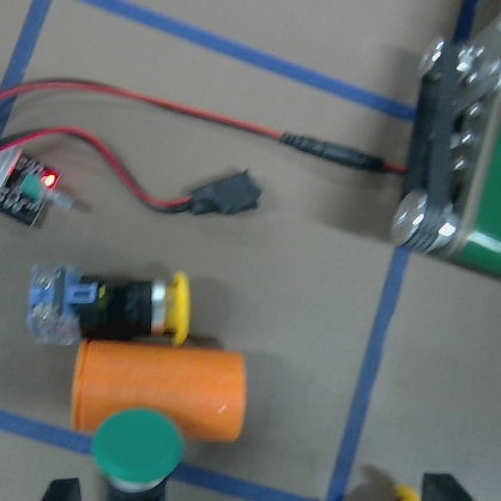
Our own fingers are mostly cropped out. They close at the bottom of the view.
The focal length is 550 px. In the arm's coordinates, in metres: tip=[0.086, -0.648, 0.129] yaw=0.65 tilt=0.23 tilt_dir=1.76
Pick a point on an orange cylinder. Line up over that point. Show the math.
Orange cylinder: pixel (193, 384)
Going straight down, the gripper lands at: (210, 436)
Error right in the image ≈ -0.008 m
Error up in the image ≈ 0.024 m
Image right, in the arm's axes = (cos(yaw), sin(yaw)) = (cos(0.65), sin(0.65)) = (0.796, 0.605)
Image up, in the arm's axes = (-sin(yaw), cos(yaw)) = (-0.605, 0.796)
Move = error right * image right + error up * image up = -0.008 * (0.796, 0.605) + 0.024 * (-0.605, 0.796) = (-0.021, 0.014) m
New position = tip + move = (0.086, -0.648) + (-0.021, 0.014) = (0.065, -0.634) m
Length of the move = sqrt((-0.021)^2 + 0.014^2) = 0.025 m
Lined up already (within 0.02 m)? 0.025 >= 0.02, so no
